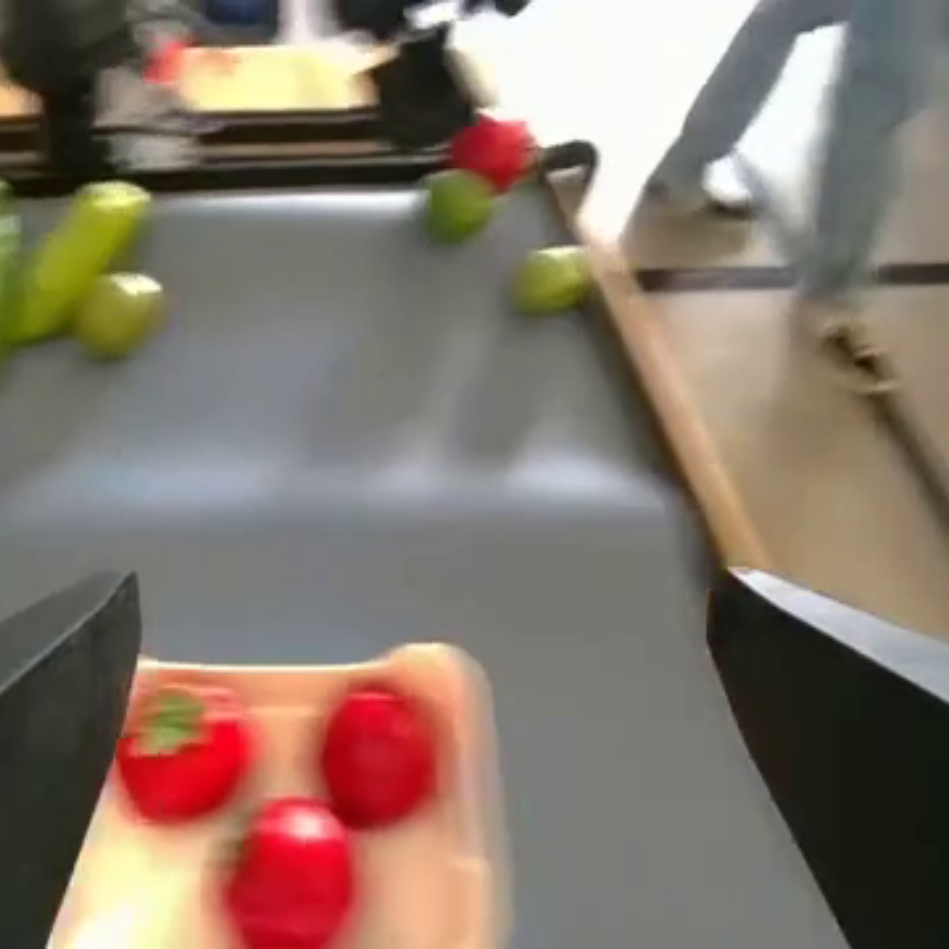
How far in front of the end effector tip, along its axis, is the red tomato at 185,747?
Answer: 21.3 centimeters.
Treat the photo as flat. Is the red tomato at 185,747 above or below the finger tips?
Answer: In the photo, the red tomato at 185,747 is below the finger tips.
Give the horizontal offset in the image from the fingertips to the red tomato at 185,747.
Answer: About 9.1 centimeters left, I think.
